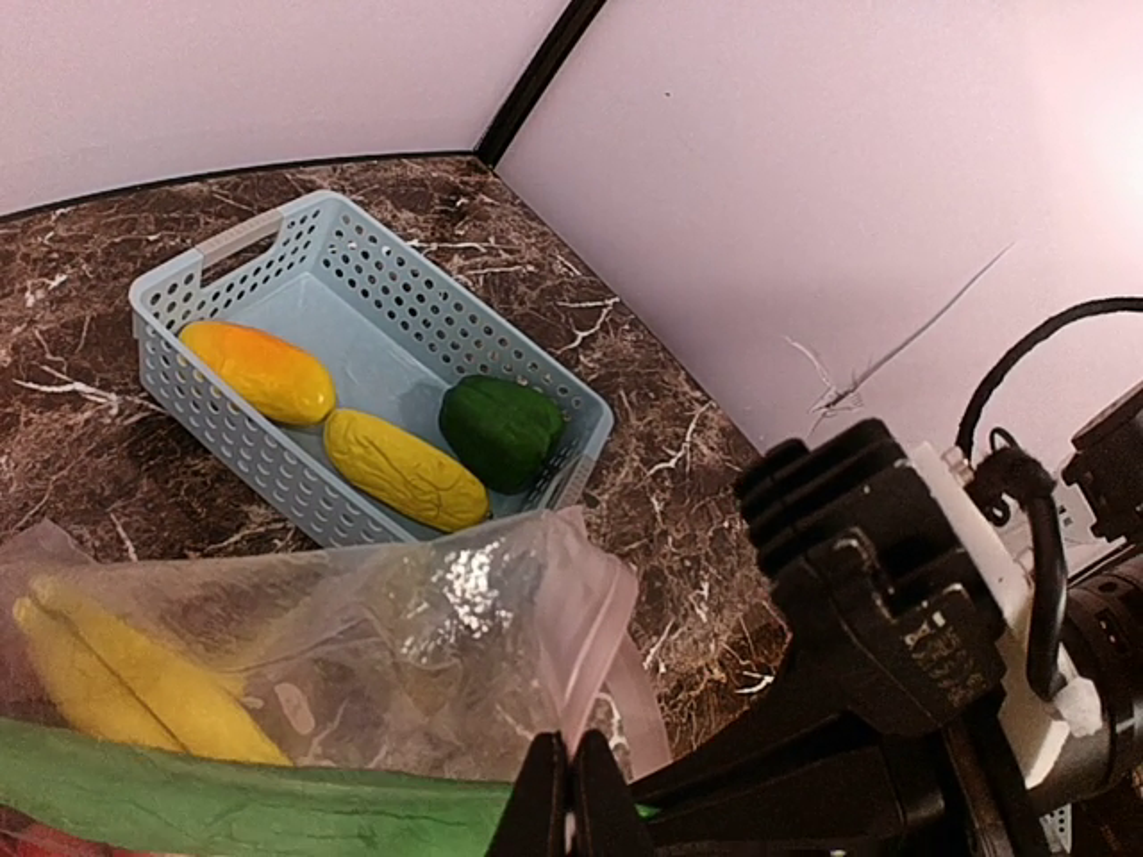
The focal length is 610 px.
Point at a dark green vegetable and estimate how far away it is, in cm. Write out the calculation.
Position in the image: (499, 431)
Edge pixels: (440, 415), (555, 454)
Size in the image = √((555 - 440)² + (454 - 415)²) = 121 px
Physical size ≈ 9.0 cm
Depth = focal length × physical size / size in the image = 610 × 9.0 / 121 = 45.4 cm
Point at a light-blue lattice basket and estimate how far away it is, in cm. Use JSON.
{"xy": [215, 277], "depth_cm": 38.0}
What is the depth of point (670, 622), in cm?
48.9
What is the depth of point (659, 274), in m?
0.797
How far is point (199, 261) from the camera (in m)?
0.334
